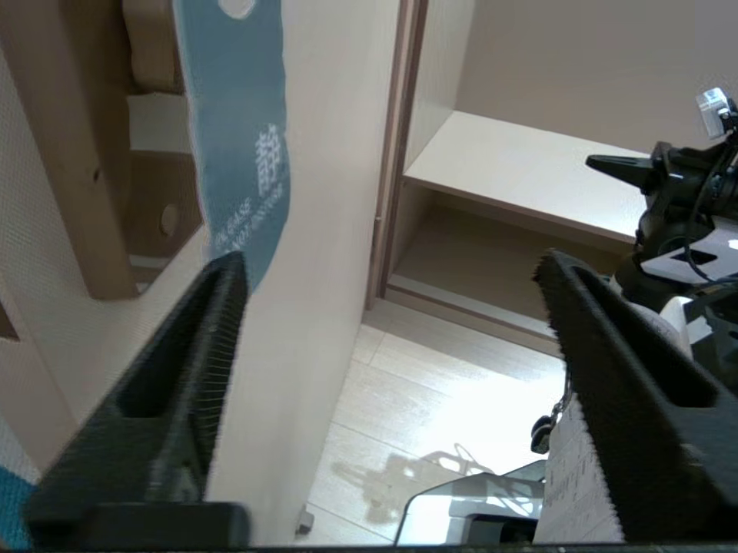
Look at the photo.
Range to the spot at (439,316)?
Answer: 1371 millimeters
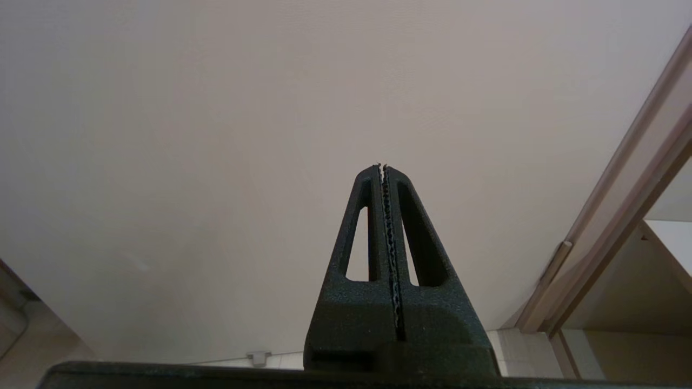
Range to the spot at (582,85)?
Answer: 402 millimeters
